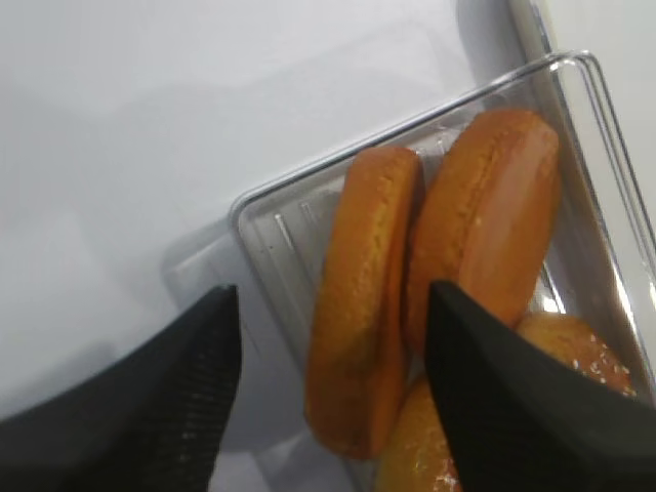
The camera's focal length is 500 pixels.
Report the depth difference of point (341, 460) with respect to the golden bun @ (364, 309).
9.7 centimeters.

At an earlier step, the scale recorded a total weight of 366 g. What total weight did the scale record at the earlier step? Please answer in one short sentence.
The scale recorded a total weight of 366 g.

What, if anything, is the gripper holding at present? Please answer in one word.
Nothing

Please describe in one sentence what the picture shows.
The picture shows several golden-brown, bread-like items in a transparent container on a pale surface, with two dark, blurred gripper fingers in the foreground.

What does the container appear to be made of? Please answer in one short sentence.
It appears to be made of clear plastic.

